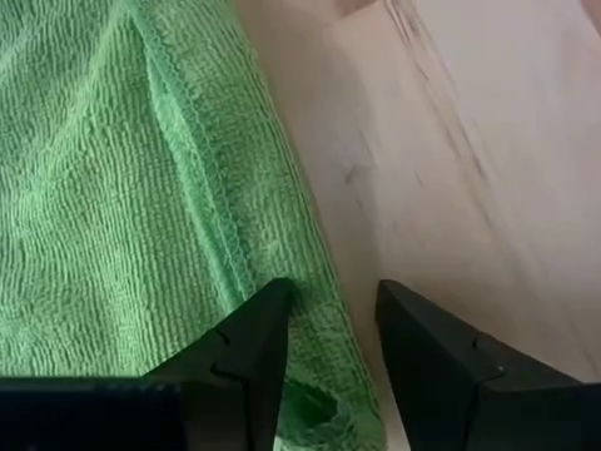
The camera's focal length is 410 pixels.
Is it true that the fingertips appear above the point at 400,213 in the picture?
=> no
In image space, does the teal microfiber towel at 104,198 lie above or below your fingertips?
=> above
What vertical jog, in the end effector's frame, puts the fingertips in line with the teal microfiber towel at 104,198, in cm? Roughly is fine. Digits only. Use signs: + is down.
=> -2
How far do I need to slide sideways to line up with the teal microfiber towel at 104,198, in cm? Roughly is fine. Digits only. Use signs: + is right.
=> -7
